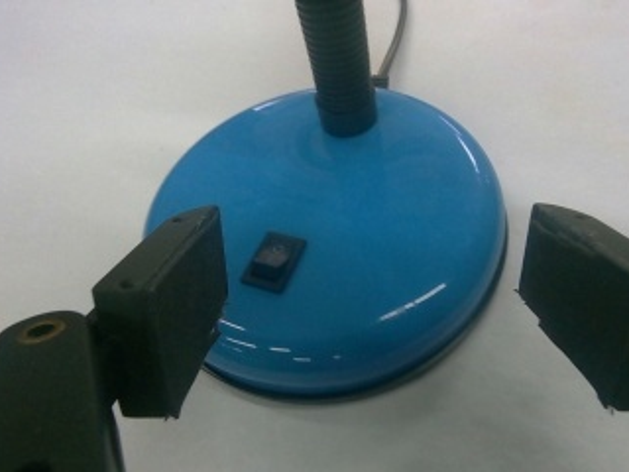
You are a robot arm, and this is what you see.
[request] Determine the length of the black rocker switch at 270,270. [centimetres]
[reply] close to 2.0 centimetres
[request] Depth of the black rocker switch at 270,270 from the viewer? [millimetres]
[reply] The black rocker switch at 270,270 sits about 135 millimetres away.
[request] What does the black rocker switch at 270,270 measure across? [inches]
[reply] About 0.6 inches.
